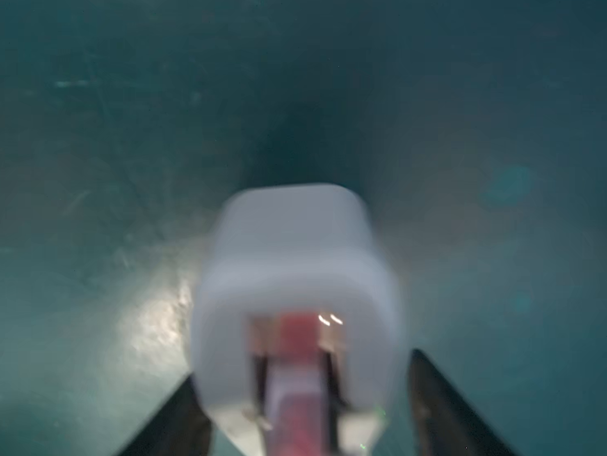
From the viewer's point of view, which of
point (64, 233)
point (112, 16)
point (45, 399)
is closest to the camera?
point (112, 16)

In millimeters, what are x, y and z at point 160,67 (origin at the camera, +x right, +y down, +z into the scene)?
(-48, -51, 92)

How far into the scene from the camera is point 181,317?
12.3 centimetres

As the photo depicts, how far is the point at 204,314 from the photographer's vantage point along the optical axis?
67 mm

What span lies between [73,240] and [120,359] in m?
0.055

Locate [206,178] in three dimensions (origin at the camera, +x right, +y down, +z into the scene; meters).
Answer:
(-0.037, -0.018, 0.105)

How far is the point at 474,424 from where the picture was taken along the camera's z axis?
6.6 centimetres

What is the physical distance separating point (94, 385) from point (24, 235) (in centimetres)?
7.2

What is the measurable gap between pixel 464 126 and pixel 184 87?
0.103m

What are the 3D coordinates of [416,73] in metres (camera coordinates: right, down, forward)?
(0.041, -0.051, 0.097)

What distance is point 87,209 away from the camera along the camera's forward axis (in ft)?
0.348

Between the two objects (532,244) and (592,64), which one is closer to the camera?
(592,64)

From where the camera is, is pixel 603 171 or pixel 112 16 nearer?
pixel 112 16

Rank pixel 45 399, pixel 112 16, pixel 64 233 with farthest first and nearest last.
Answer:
pixel 45 399, pixel 64 233, pixel 112 16

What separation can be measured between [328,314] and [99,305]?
4.20 inches

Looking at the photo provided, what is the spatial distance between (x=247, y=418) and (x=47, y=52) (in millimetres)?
123

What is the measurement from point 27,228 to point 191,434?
0.097 meters

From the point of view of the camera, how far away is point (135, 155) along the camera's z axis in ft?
0.331

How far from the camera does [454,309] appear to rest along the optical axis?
13.0cm

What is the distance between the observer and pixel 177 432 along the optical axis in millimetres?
69

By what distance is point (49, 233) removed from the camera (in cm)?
10.8

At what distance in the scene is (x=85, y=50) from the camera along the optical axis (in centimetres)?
9.0
